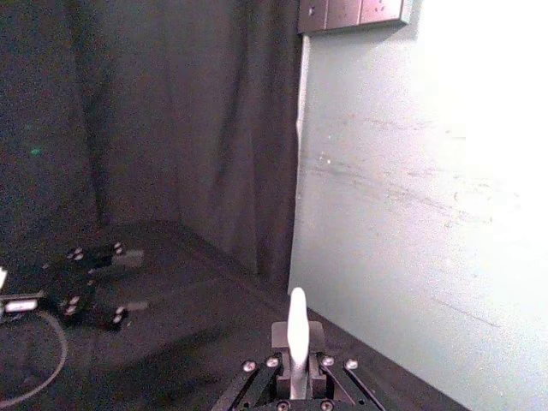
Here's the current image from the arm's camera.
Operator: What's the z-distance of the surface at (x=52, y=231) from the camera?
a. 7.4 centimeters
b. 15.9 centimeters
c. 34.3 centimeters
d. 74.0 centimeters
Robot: d
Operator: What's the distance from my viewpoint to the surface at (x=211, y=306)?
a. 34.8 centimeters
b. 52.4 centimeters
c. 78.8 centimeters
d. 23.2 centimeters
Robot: b
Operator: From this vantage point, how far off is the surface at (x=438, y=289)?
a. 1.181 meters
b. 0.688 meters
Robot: b
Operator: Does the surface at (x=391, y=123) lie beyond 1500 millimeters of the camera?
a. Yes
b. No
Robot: b
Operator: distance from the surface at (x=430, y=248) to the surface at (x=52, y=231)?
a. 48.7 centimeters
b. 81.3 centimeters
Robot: b
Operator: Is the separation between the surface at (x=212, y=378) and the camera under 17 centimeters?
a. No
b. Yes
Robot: a
